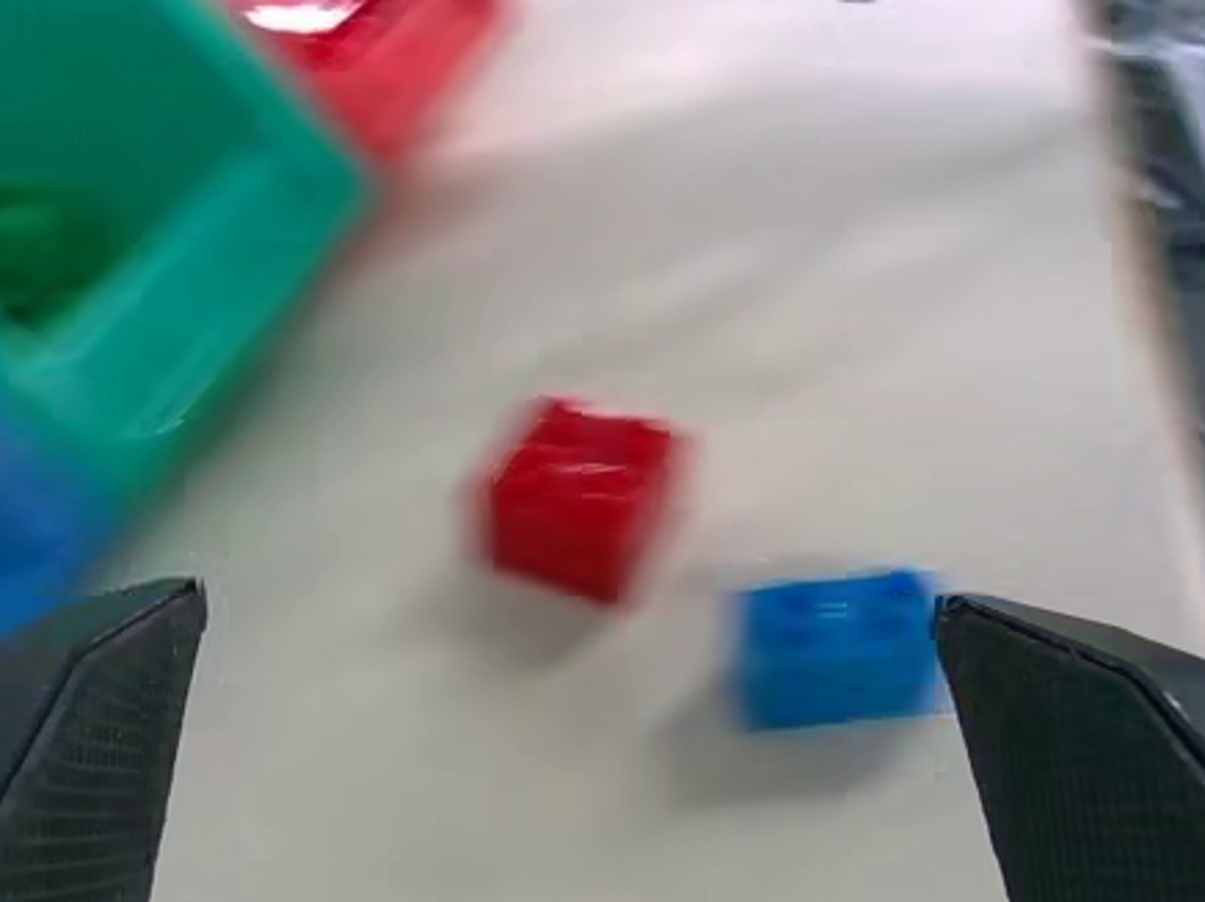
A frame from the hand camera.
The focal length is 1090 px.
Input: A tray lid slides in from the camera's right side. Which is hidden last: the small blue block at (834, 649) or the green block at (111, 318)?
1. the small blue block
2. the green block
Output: 2
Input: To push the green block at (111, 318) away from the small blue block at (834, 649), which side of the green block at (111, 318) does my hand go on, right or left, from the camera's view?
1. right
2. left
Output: 1
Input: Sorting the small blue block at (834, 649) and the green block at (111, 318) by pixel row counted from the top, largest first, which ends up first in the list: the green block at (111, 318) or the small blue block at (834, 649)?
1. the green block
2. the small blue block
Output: 2
